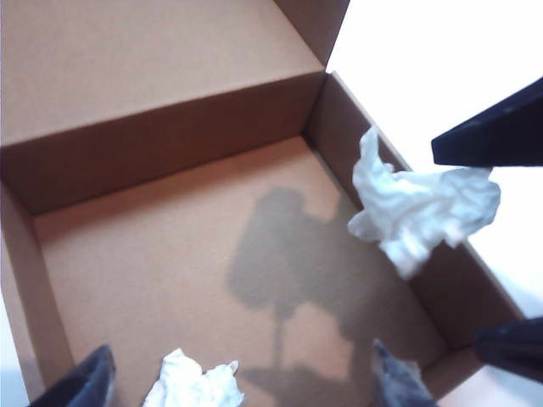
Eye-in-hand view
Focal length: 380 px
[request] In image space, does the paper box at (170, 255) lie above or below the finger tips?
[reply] above
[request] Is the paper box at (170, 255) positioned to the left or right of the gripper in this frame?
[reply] left
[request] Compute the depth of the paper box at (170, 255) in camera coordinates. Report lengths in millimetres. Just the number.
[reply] 231
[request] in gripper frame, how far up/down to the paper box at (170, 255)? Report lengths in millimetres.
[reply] 59 down
